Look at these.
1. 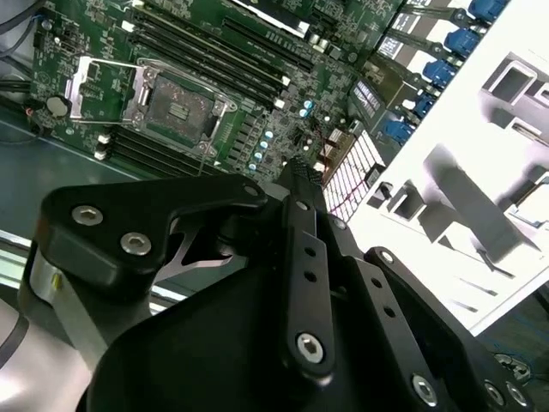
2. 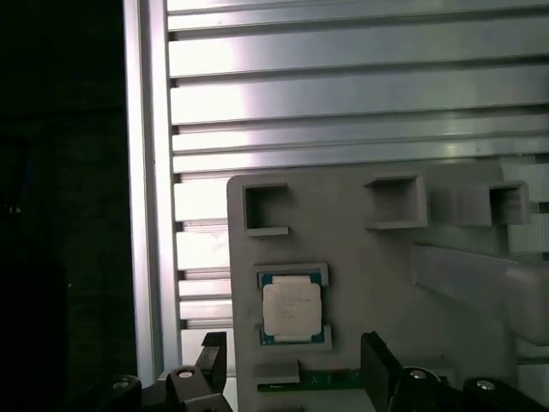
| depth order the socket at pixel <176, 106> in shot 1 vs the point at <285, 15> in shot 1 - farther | the socket at pixel <176, 106> in shot 1 |
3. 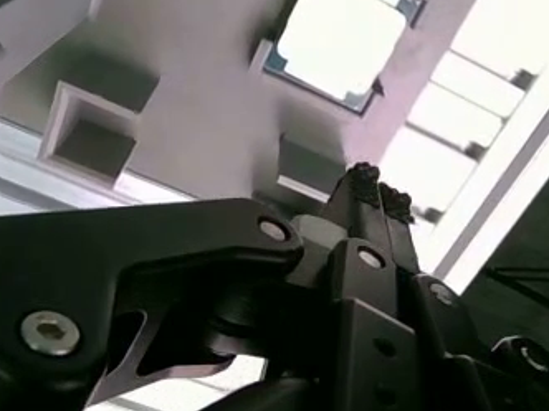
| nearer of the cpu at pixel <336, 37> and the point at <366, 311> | the point at <366, 311> |
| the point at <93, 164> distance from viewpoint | 0.28 m |
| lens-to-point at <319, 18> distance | 0.27 m |
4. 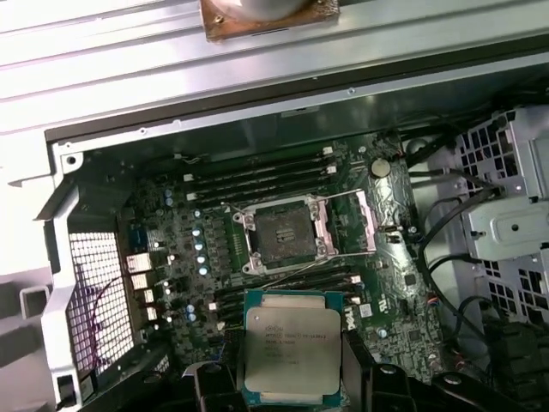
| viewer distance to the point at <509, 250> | 0.28 m |
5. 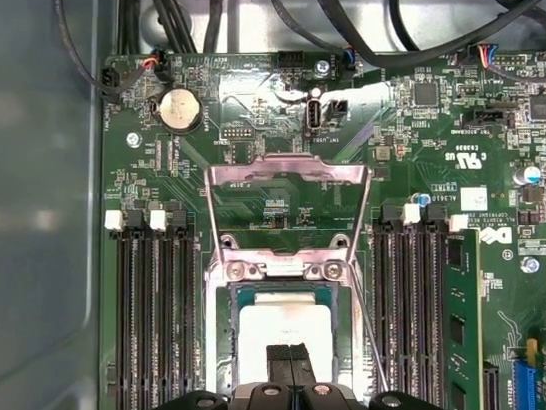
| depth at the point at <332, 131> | 0.20 m |
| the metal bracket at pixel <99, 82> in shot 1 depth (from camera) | 0.33 m |
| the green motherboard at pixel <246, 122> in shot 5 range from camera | 0.20 m |
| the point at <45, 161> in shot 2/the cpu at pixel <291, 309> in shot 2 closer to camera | the cpu at pixel <291, 309> in shot 2 |
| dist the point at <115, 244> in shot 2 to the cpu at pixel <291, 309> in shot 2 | 1.01 m |
